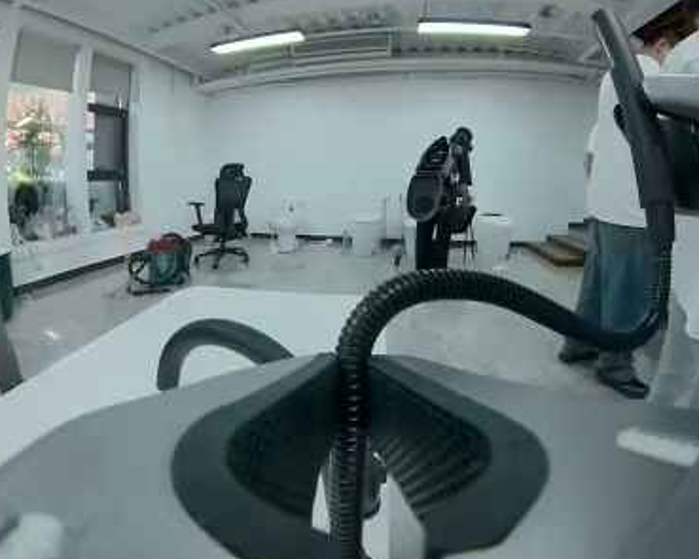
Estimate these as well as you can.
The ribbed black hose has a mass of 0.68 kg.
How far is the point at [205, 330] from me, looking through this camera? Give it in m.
0.23m from the camera.
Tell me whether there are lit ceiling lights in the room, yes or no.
Yes, there are.
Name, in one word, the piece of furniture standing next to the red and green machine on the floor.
Chair
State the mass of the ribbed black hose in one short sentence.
The ribbed black hose has a mass of 0.68 kg.
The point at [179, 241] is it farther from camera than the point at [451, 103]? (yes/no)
No.
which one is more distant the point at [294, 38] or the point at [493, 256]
The point at [493, 256] is further.
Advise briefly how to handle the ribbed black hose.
Move it gently without kinking it.
